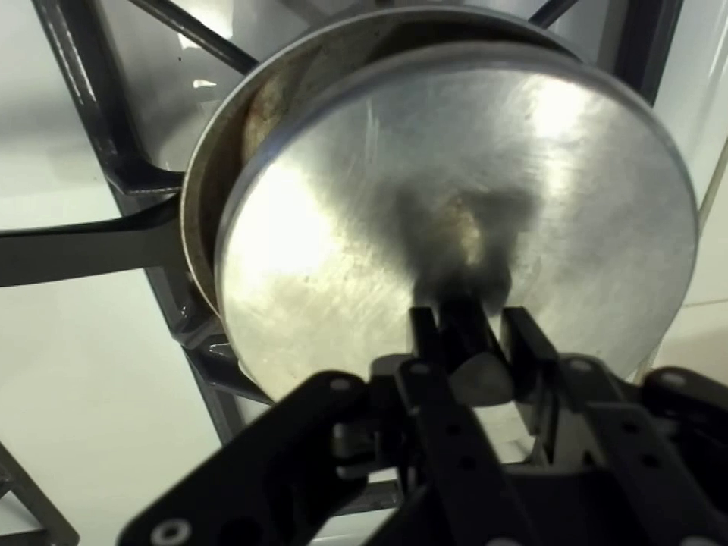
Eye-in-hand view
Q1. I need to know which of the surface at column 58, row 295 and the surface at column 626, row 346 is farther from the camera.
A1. The surface at column 58, row 295 is more distant.

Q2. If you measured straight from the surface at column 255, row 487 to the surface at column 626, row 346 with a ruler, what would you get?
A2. Approximately 14.5 cm.

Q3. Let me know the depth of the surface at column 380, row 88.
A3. Depth: 13.4 cm.

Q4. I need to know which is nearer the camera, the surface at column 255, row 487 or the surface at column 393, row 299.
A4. It looks like the surface at column 255, row 487 is nearer.

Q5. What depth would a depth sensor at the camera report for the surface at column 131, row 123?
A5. About 26.1 cm.

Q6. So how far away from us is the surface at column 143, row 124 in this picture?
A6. Looks like 26.8 cm.

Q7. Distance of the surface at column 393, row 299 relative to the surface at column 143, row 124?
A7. I'd say 17.1 cm.

